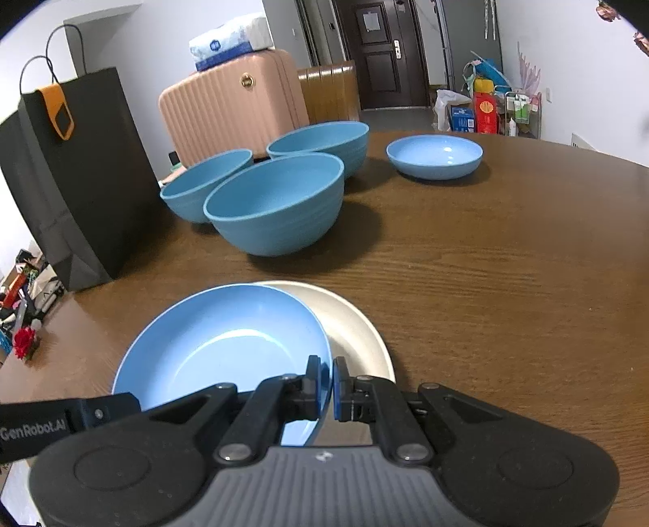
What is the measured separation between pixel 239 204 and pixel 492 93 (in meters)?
2.252

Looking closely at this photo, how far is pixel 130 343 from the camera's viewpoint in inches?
10.73

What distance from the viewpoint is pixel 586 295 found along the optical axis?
0.643 ft

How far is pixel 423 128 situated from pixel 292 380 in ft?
11.952

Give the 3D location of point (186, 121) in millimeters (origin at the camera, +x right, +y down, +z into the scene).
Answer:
(-316, -386, 548)

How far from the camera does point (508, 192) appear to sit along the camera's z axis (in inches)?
13.06

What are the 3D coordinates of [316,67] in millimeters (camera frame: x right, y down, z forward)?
(-29, -631, 677)

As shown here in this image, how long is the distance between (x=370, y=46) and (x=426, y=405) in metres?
4.925

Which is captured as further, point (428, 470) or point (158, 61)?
point (158, 61)

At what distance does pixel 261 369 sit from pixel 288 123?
533 mm

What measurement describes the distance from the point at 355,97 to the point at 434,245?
632mm

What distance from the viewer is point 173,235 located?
43.2 centimetres

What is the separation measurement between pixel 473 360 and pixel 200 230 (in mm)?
395

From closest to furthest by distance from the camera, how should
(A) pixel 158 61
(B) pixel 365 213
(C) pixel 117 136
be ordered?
(B) pixel 365 213
(C) pixel 117 136
(A) pixel 158 61

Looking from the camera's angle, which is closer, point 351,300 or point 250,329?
point 250,329

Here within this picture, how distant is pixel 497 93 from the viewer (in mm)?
1546

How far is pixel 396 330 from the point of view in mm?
222

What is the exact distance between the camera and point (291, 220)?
0.823 ft

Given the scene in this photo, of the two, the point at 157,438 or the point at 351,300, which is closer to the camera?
the point at 157,438

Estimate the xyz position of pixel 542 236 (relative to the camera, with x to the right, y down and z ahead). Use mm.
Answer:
(232, -60, 261)

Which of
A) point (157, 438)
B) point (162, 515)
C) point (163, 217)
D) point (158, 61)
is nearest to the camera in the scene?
point (162, 515)

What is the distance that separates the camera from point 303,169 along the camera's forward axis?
1.129 ft

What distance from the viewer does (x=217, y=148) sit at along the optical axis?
1.922 feet
